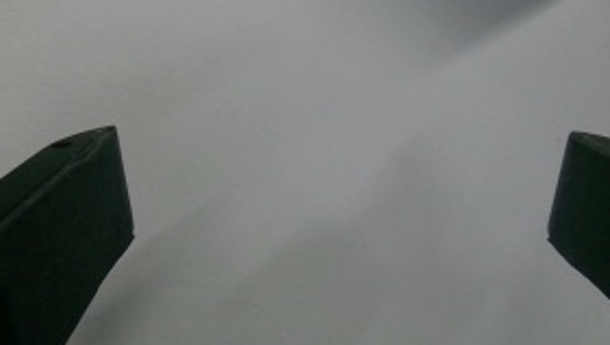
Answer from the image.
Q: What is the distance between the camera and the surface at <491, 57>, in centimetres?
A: Approximately 17.1cm.
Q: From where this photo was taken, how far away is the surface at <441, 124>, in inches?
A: It's 6.0in away.
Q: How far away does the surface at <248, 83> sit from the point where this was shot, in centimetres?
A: 14.6cm.
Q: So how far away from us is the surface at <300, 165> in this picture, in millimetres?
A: Approximately 136mm.
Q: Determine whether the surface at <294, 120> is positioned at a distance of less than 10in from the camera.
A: yes
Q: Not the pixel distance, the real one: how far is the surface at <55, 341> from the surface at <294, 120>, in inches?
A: roughly 3.5in
